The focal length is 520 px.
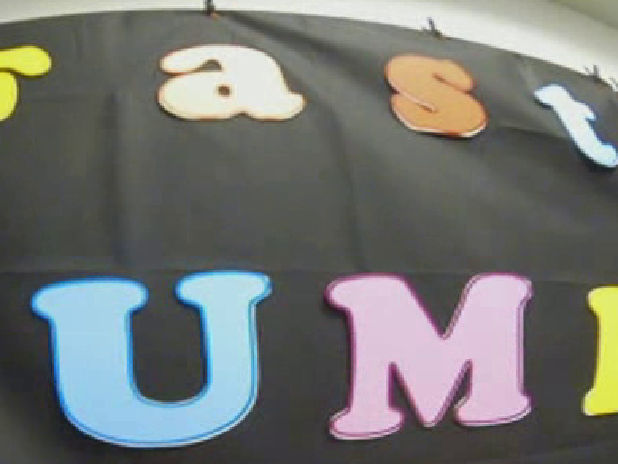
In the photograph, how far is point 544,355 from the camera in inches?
30.25

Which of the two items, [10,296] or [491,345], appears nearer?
[10,296]

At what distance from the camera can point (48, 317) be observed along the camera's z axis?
623 millimetres

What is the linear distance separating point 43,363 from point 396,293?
20.79 inches

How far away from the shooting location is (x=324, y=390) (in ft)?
2.309

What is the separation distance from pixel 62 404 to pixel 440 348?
567mm

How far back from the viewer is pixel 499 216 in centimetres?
82.0

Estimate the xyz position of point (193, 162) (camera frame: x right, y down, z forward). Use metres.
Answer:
(-0.166, -0.119, 0.743)

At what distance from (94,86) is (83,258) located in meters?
0.323

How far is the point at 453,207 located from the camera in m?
0.804

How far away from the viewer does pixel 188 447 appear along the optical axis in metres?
0.633

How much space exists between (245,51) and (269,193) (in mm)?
292

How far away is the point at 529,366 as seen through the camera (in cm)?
76.1

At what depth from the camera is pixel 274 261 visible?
2.404ft

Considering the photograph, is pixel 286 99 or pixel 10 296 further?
pixel 286 99

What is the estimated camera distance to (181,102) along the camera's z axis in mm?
762

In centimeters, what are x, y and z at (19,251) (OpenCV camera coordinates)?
(-40.8, 2.0, 63.9)

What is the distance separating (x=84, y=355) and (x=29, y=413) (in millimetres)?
133

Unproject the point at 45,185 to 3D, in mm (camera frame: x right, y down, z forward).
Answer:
(-376, -92, 674)

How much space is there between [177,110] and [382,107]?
13.02 inches
